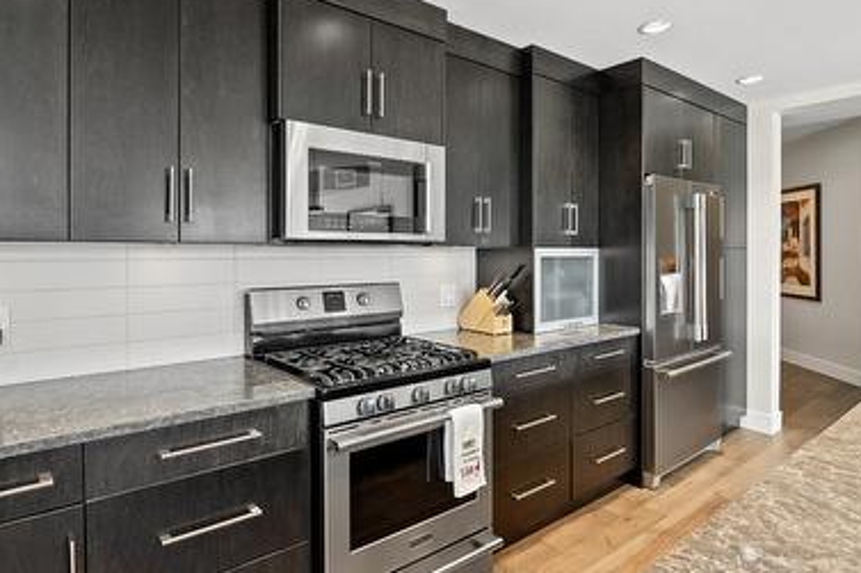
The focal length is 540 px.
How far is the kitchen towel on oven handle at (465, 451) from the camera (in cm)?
208.6
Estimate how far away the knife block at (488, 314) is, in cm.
292.2
